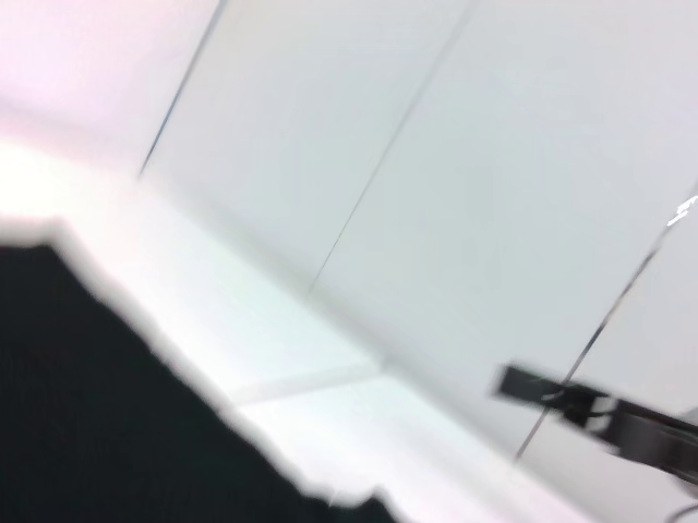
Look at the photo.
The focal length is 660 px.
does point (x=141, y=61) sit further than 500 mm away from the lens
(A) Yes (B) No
(A) Yes
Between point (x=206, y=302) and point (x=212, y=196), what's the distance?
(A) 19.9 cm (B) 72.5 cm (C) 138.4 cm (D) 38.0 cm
(D) 38.0 cm
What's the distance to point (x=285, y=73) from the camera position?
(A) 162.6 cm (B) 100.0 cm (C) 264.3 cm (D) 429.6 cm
(B) 100.0 cm
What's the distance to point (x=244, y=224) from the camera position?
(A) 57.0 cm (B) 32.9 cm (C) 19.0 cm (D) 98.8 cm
(D) 98.8 cm
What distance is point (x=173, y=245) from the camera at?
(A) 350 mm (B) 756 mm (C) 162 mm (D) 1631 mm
(B) 756 mm
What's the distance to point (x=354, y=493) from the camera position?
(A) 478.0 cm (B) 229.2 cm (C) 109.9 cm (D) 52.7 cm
(D) 52.7 cm
